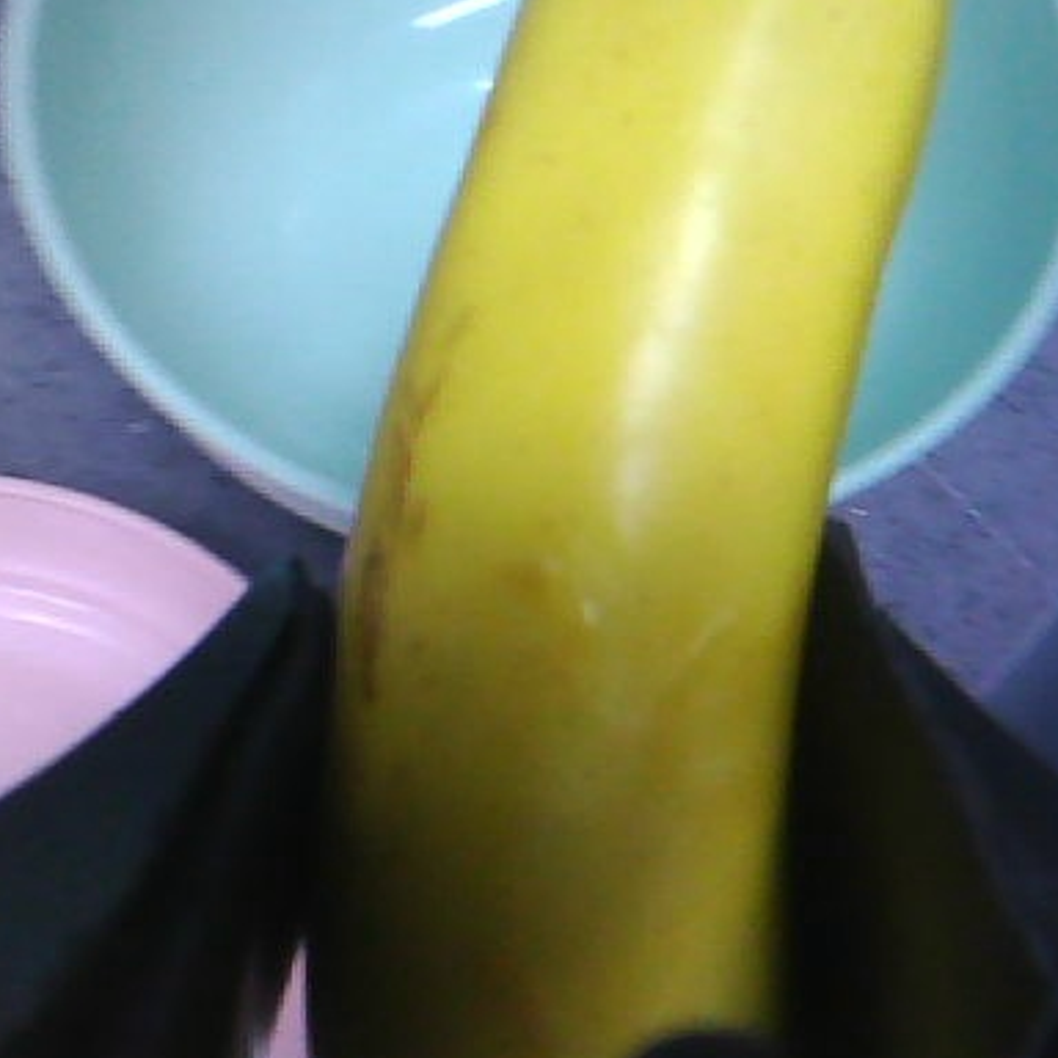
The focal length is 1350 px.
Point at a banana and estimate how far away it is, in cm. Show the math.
Position in the image: (579, 555)
Edges: (391, 394), (831, 470)
Size in pixels = √((831 − 391)² + (470 − 394)²) = 447 px
Physical size ≈ 3.5 cm
Depth = focal length × physical size / size in pixels = 1350 × 3.5 / 447 = 10.6 cm
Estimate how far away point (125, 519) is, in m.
0.265
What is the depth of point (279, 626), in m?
0.108
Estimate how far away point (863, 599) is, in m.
0.111
